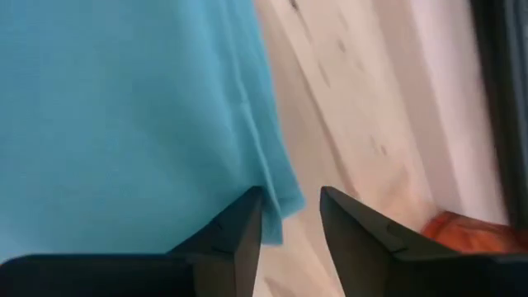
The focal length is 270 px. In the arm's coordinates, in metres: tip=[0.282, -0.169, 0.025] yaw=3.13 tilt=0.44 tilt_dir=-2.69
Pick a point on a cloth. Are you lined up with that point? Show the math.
Cloth: pixel (140, 132)
Going straight down, the gripper lands at: (260, 175)
Gap right in the image ≈ -0.055 m
Gap up in the image ≈ 0.026 m
Image right, in the arm's axes = (cos(yaw), sin(yaw)) = (cos(3.13), sin(3.13)) = (-1.000, 0.012)
Image up, in the arm's axes = (-sin(yaw), cos(yaw)) = (-0.012, -1.000)
Move = gap right * image right + gap up * image up = -0.055 * (-1.000, 0.012) + 0.026 * (-0.012, -1.000) = (0.055, -0.027) m
Goal = tip + move = (0.282, -0.169) + (0.055, -0.027) = (0.337, -0.196) m
Distance to move = sqrt(0.055^2 + (-0.027)^2) = 0.061 m
Lined up (within 0.02 m)? 0.061 >= 0.02, so no
